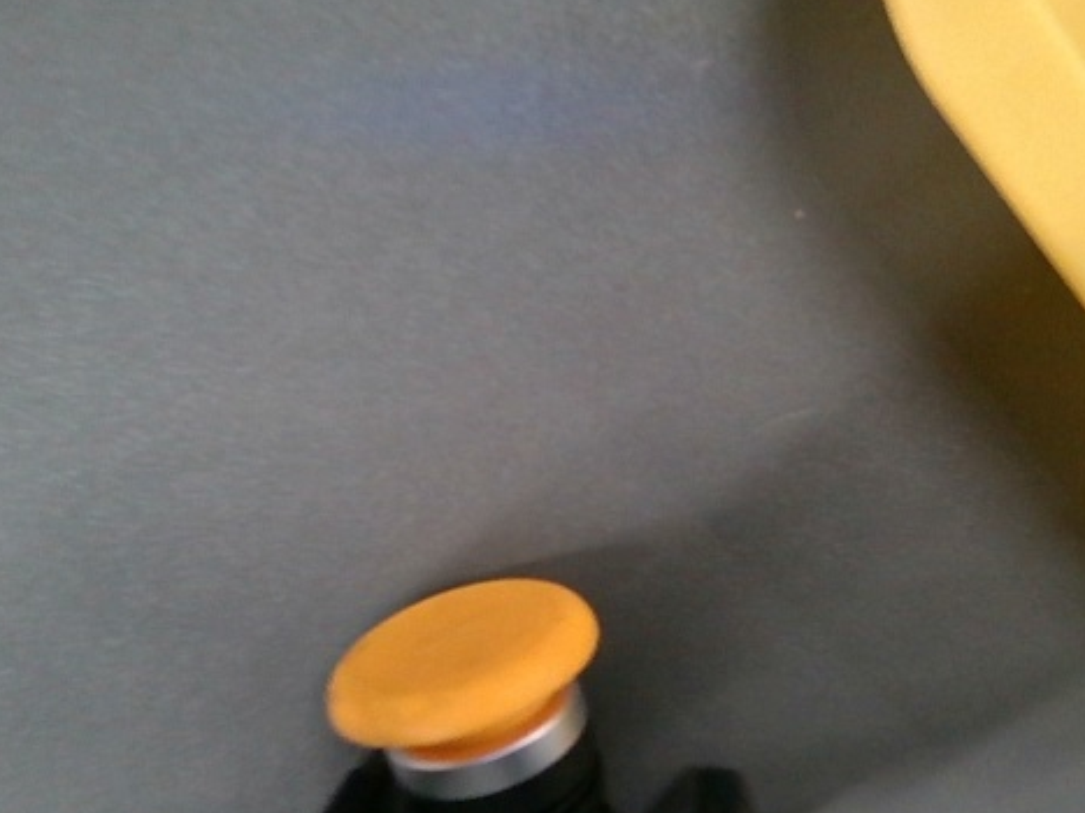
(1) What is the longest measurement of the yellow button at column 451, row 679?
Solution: It comes to about 3.7 cm.
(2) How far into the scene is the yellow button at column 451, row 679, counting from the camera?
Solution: 11.2 cm or so.
